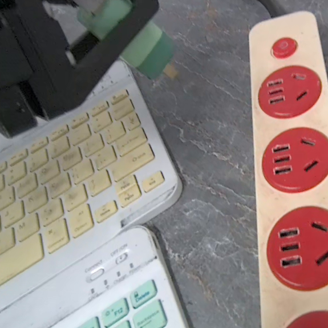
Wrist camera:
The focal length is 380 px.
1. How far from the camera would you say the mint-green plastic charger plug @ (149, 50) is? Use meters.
Around 0.262 m
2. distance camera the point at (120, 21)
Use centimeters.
Around 22.8 cm
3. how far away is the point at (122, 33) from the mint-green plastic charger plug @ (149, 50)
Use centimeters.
Around 3.9 cm
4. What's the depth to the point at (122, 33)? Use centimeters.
Around 22.5 cm
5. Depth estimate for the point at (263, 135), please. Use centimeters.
Around 20.1 cm
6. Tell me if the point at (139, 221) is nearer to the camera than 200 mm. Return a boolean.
False
